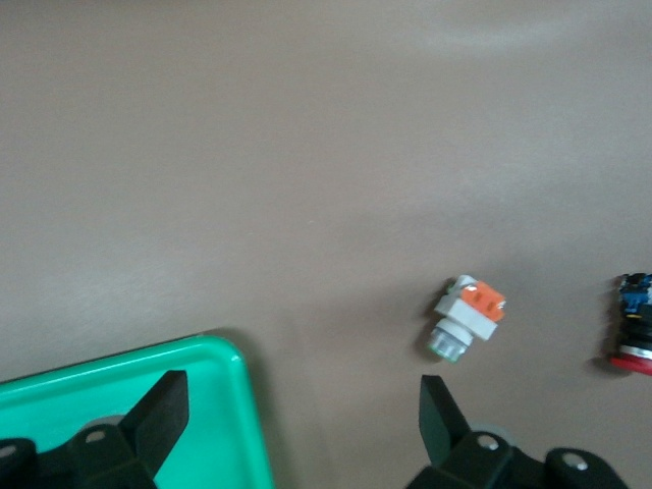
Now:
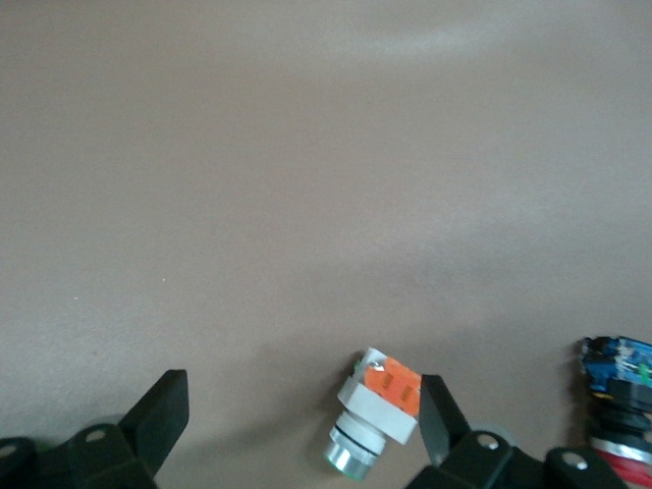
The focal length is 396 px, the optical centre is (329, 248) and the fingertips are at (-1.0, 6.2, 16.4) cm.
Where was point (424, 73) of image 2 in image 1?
[511, 58]
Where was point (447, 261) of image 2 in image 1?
[521, 212]
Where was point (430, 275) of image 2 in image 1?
[507, 223]
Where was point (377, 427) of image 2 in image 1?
[469, 328]
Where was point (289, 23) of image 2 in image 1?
[401, 17]
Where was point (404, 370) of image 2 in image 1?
[490, 290]
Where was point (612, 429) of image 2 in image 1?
[638, 339]
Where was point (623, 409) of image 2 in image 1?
[648, 325]
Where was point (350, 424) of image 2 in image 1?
[449, 325]
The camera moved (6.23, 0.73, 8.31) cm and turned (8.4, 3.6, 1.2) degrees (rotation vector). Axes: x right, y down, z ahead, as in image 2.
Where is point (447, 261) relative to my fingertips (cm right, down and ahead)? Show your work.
In image 1: (521, 212)
Lens distortion: small
Without the rotation = (521, 212) rotated by (-8.4, -3.6, -1.2) degrees = (490, 267)
Disparity in x = 490 - 447 = 43 px
Pixels from centre = 490 - 329 = 161 px
Depth = (focal length * move right - pixels from centre * move ahead) / disparity = (396 * 6.23 - 161 * 8.31) / 43 = (2467.08 - 1337.91) / 43 = 1129.17 / 43 = 26.3 cm
Right of the camera = (x - centre x) * depth / focal length = (447 - 329) * 26.3 / 396 = 7.8 cm
Down from the camera = (y - centre y) * depth / focal length = (261 - 248) * 26.3 / 396 = 0.9 cm
From the fingertips = (right, down, depth) - fingertips = (7.8, 0.9, 26.3) - (-1.0, 6.2, 16.4) = (8.8, -5.3, 9.9) cm
Would the fingertips close on that exact spot? no
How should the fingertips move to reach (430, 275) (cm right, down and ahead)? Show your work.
In image 1: (507, 223)
Lens distortion: small
Without the rotation = (507, 223) rotated by (-8.4, -3.6, -1.2) degrees = (478, 278)
Disparity in x = 478 - 430 = 48 px
Pixels from centre = 478 - 329 = 149 px
Depth = (focal length * move right - pixels from centre * move ahead) / disparity = (396 * 6.23 - 149 * 8.31) / 48 = (2467.08 - 1238.19) / 48 = 1228.89 / 48 = 25.6 cm
Right of the camera = (x - centre x) * depth / focal length = (430 - 329) * 25.6 / 396 = 6.5 cm
Down from the camera = (y - centre y) * depth / focal length = (275 - 248) * 25.6 / 396 = 1.7 cm
From the fingertips = (right, down, depth) - fingertips = (6.5, 1.7, 25.6) - (-1.0, 6.2, 16.4) = (7.5, -4.5, 9.2) cm
Would the fingertips close on that exact spot? no
